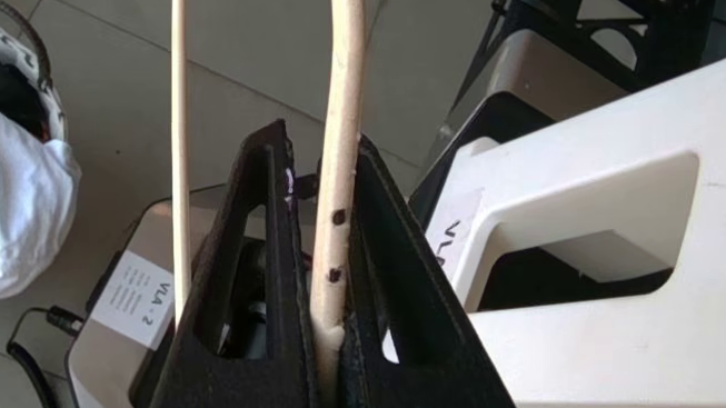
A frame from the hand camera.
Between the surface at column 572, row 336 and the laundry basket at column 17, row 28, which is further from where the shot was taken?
the laundry basket at column 17, row 28
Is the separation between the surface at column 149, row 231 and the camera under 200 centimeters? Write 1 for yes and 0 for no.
1
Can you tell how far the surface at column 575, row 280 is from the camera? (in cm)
46.8 centimeters
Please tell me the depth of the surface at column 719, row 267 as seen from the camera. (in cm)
27.4 centimeters
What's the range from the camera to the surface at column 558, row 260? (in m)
0.458 meters
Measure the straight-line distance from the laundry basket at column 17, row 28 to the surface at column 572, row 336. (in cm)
76.2 centimeters
